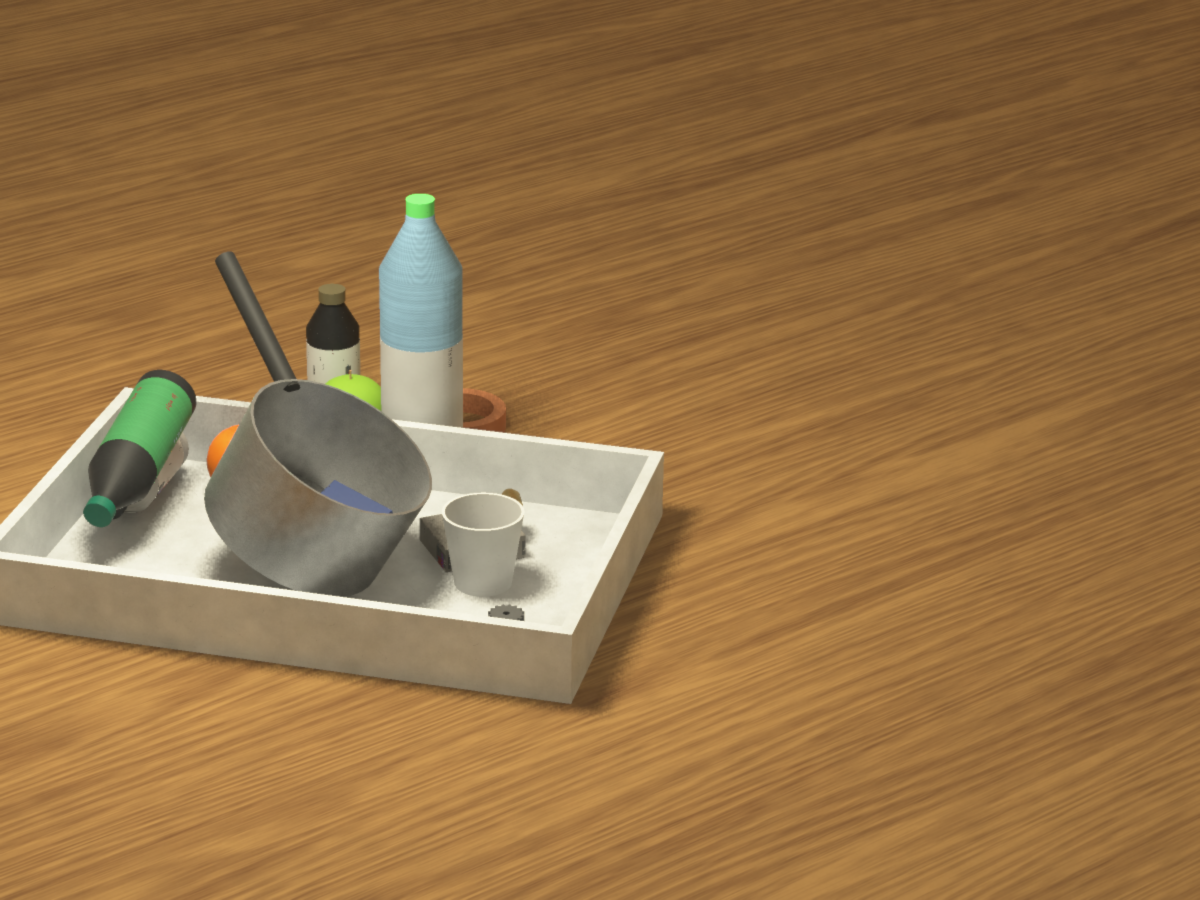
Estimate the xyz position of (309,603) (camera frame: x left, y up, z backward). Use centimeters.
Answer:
(27.6, -14.6, -290.1)

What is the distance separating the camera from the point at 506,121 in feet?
14.136

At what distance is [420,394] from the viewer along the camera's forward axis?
3242 millimetres

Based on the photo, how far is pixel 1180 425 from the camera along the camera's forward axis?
3450 millimetres

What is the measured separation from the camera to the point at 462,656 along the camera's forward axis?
2886 mm

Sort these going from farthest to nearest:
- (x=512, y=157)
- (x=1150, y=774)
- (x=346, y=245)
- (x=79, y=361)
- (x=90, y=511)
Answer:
(x=512, y=157) → (x=346, y=245) → (x=79, y=361) → (x=90, y=511) → (x=1150, y=774)

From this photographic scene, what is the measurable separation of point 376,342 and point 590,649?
0.792 meters

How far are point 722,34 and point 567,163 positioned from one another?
1.999 ft

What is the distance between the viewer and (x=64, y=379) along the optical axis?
11.521ft

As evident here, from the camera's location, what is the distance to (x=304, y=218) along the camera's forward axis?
3968mm

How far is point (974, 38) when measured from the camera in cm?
467.4

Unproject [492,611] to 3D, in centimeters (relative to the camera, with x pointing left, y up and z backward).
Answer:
(10.6, -15.9, -300.0)

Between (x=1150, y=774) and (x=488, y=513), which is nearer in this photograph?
(x=1150, y=774)

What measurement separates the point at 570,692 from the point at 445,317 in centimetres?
51.7

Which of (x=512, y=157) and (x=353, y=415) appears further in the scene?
(x=512, y=157)

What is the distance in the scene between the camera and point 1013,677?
9.641 ft

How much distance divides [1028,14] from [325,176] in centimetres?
128.2

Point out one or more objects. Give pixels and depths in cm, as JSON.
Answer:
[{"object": "bottle", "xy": [138, 444], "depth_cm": 310.5}, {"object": "cup", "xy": [483, 541], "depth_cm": 302.0}]
